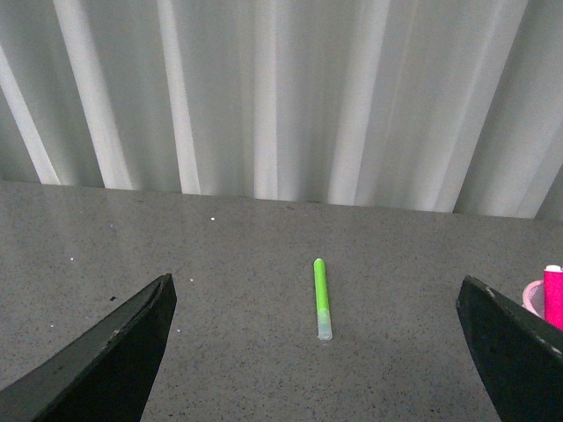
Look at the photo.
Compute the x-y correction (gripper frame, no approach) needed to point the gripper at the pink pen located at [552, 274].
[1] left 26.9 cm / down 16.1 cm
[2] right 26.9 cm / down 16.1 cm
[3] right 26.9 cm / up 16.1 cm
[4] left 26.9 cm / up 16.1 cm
2
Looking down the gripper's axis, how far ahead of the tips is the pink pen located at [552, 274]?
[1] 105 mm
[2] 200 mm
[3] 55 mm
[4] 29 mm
2
